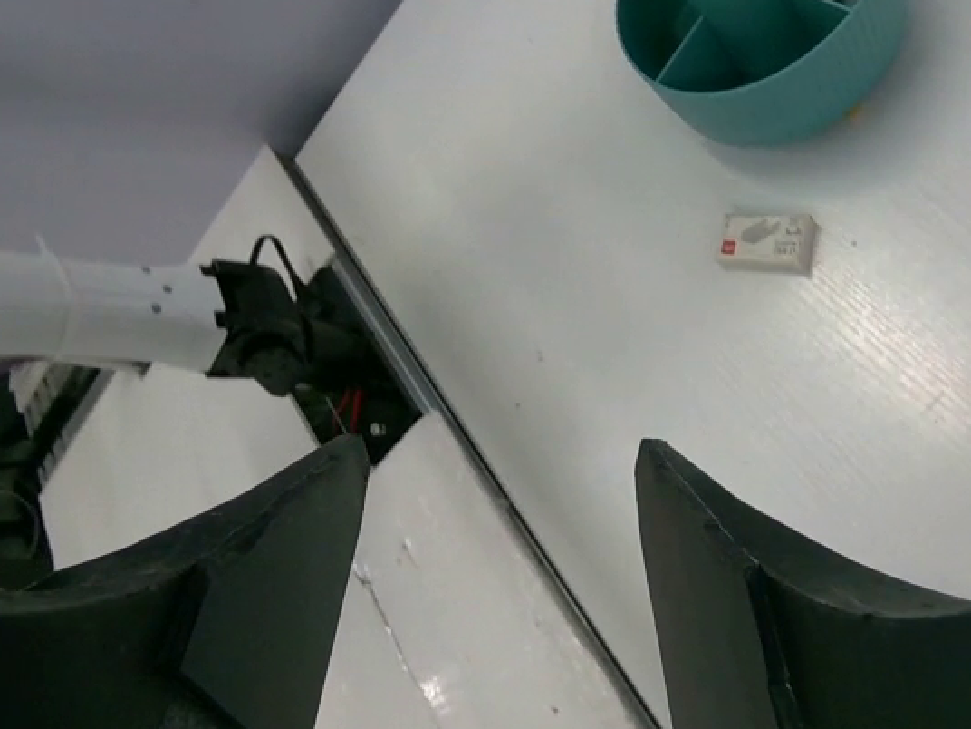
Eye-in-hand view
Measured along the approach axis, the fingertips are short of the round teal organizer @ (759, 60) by 31.8 cm.
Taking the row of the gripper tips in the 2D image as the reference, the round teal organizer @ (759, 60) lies above it.
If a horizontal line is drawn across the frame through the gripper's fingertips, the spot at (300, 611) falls below it.
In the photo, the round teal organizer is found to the right of the gripper.
